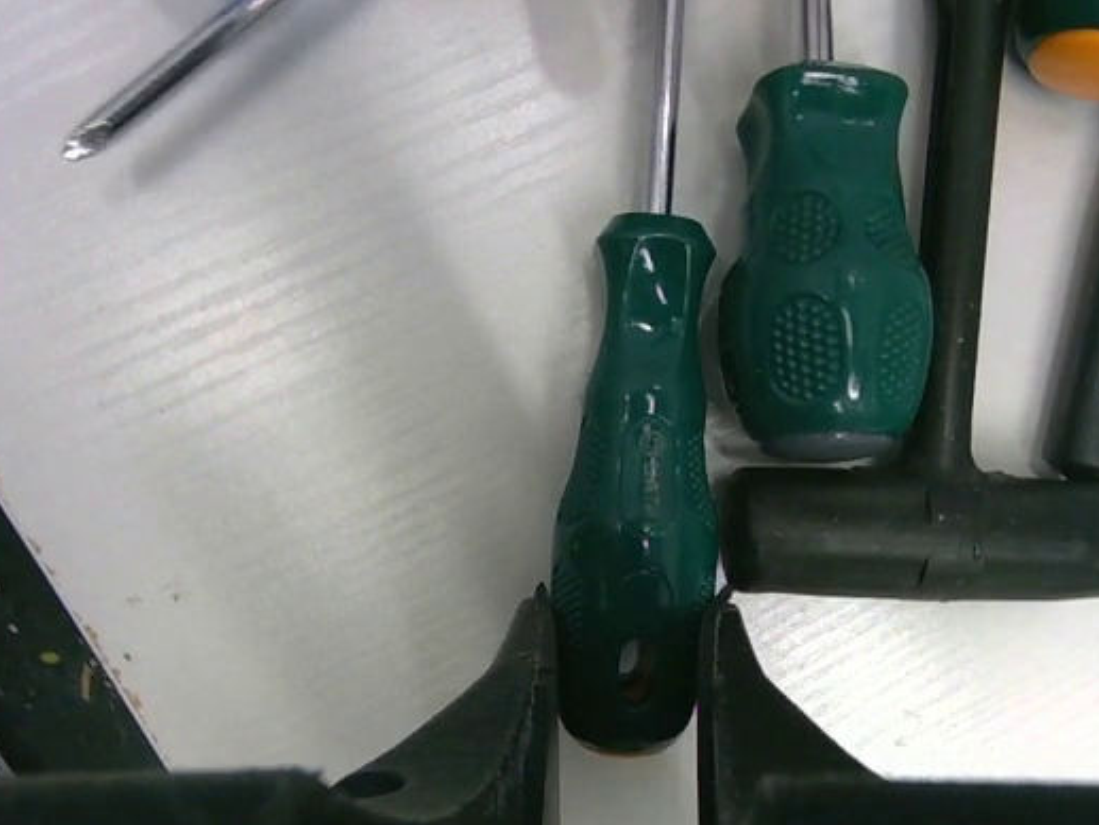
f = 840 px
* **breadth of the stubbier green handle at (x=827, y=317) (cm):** 2.8
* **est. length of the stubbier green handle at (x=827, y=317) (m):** 0.060
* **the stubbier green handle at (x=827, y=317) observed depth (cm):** 12.3
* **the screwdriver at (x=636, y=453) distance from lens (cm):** 12.7
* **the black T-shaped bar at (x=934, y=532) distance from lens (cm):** 13.8
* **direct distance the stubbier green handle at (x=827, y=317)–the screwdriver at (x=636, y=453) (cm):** 3.5
